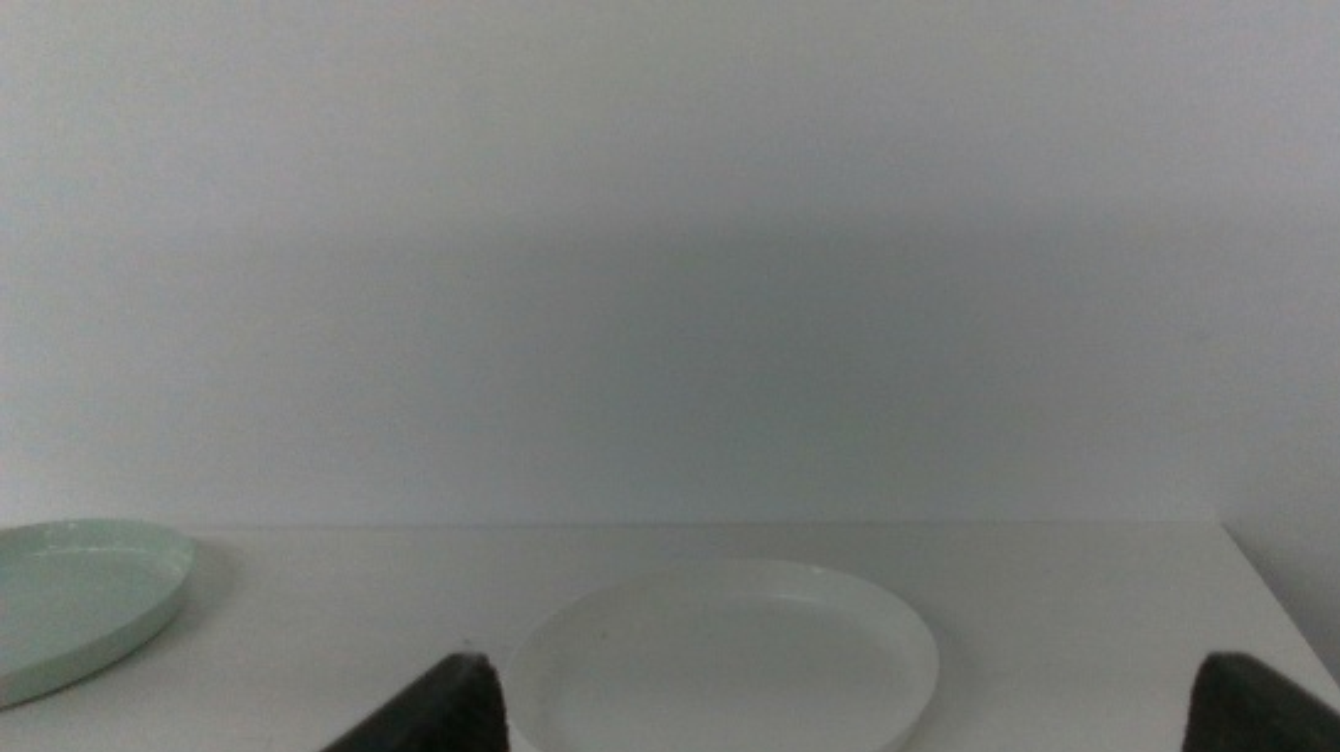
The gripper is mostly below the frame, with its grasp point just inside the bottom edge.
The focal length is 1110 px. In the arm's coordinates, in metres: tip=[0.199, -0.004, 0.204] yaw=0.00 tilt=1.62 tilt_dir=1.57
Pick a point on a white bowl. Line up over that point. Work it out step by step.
White bowl: at (726, 681)
Going straight down, the gripper lands: below the image
Offset right in the image ≈ -0.042 m
Offset up in the image ≈ 0.343 m
Image right, in the arm's axes = (cos(yaw), sin(yaw)) = (cos(0.00), sin(0.00)) = (1.000, 0.000)
Image up, in the arm's axes = (-sin(yaw), cos(yaw)) = (0.000, 1.000)
Move = offset right × image right + offset up × image up = -0.042 × (1.000, 0.000) + 0.343 × (0.000, 1.000) = (-0.042, 0.343) m
Goal = tip + move = (0.199, -0.004) + (-0.042, 0.343) = (0.157, 0.339) m
Distance to move = √((-0.042)² + 0.343²) = 0.346 m
Lined up already (within 0.02 m)? 0.346 ≥ 0.02, so no
